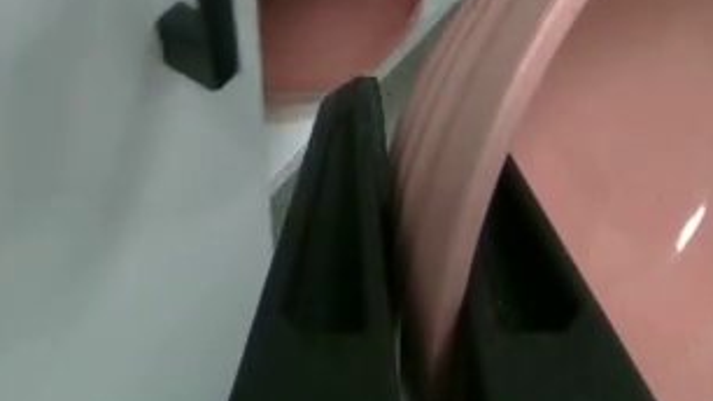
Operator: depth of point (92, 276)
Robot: about 0.253 m
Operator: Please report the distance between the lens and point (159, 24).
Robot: about 0.211 m
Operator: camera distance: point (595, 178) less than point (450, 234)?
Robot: no
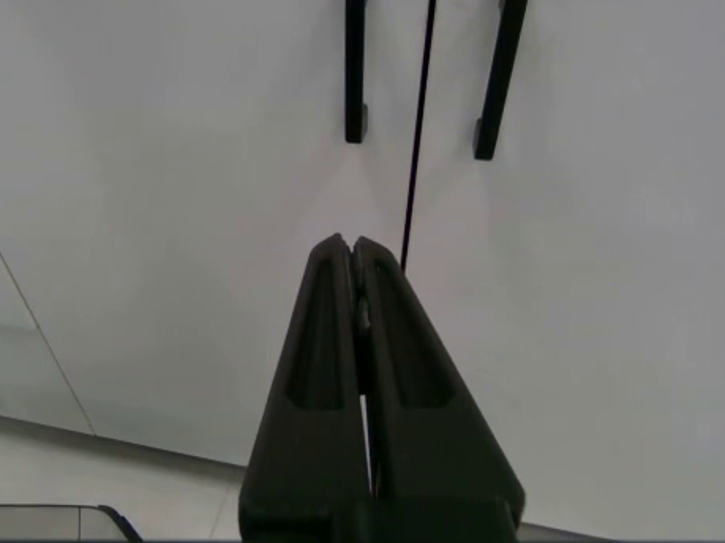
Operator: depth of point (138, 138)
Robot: about 0.367 m
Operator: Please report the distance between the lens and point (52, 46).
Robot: about 0.329 m
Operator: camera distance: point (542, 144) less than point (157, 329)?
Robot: yes
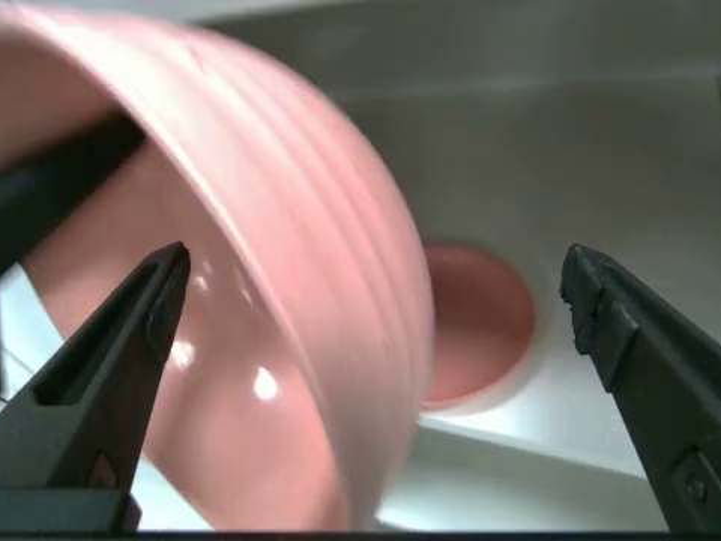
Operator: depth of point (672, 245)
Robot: about 0.392 m
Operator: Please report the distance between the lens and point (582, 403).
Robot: about 0.330 m
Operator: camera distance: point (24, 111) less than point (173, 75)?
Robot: no
